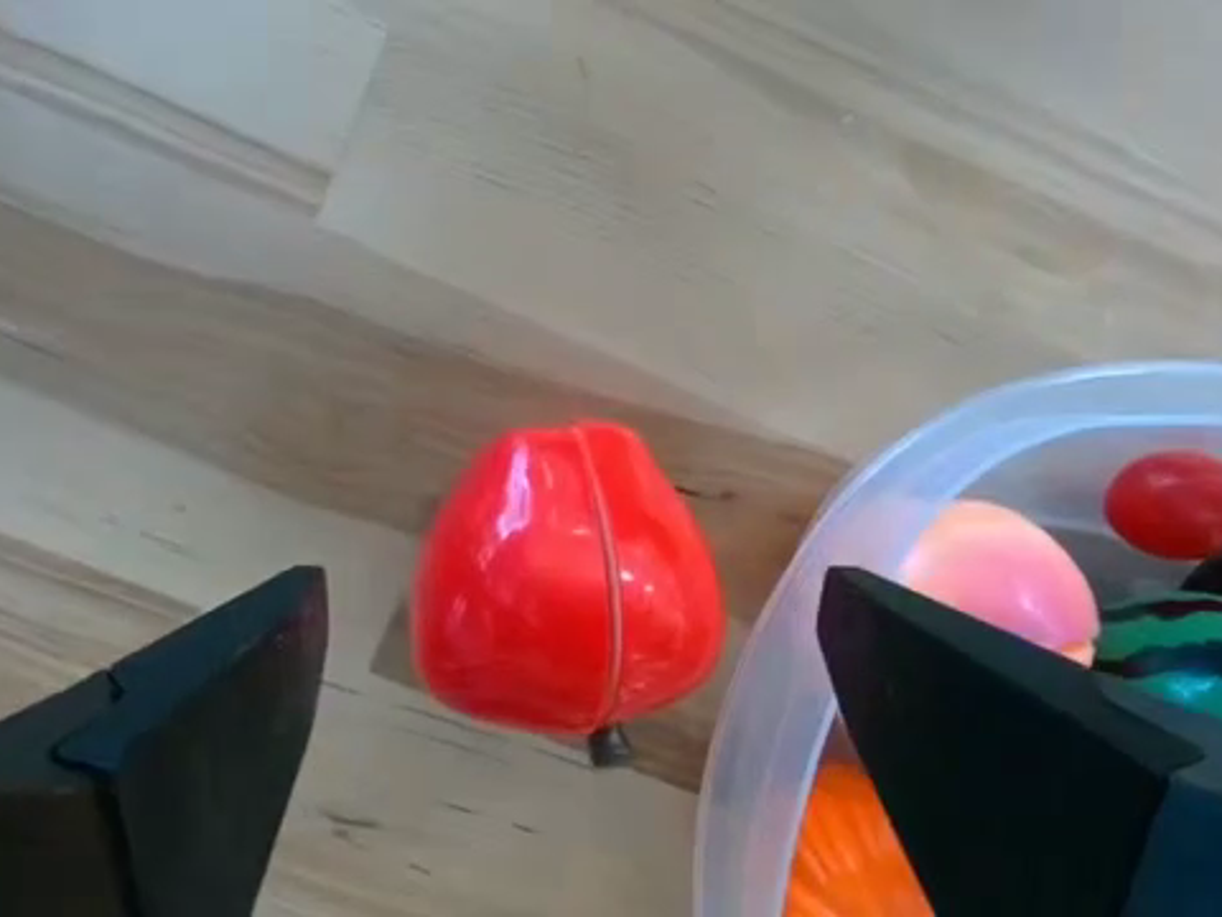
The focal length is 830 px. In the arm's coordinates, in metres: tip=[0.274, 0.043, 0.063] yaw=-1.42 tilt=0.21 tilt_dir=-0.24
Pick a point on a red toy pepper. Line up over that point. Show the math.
Red toy pepper: pixel (566, 574)
Where the gripper would land: (560, 544)
Gap right in the picture ≈ 0.000 m
Gap up in the picture ≈ -0.005 m
Picture right, in the arm's axes = (cos(yaw), sin(yaw)) = (cos(-1.42), sin(-1.42)) = (0.150, -0.989)
Picture up, in the arm's axes = (-sin(yaw), cos(yaw)) = (0.989, 0.150)
Move = gap right × picture right + gap up × picture up = 0.000 × (0.150, -0.989) + (-0.005) × (0.989, 0.150) = (-0.005, -0.001) m
Target = tip + move = (0.274, 0.043) + (-0.005, -0.001) = (0.269, 0.042) m
Distance to move = √((-0.005)² + (-0.001)²) = 0.005 m
Lined up already (within 0.02 m)? 0.005 < 0.02, so yes
